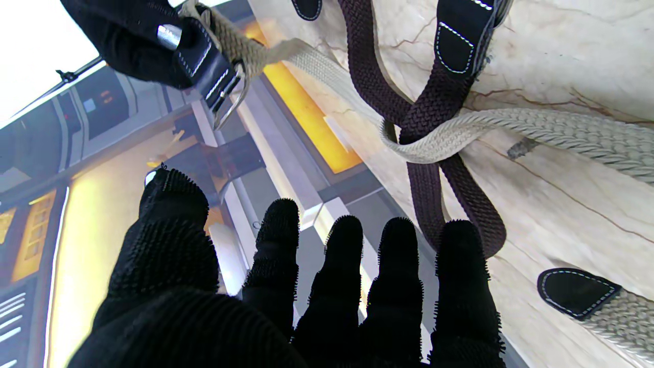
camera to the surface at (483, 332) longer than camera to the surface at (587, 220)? no
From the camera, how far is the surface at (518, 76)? The distance between the lens and the surface at (518, 76) is 5.9 in.
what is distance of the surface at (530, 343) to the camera In this image, the depth of the surface at (530, 343) is roughly 12.6 in.
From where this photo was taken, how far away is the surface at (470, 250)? The surface at (470, 250) is at a depth of 4.2 in.
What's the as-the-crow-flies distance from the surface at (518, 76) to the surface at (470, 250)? The vector from the surface at (518, 76) to the surface at (470, 250) has a length of 4.2 in.
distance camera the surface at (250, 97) The surface at (250, 97) appears at a camera distance of 28.2 in.
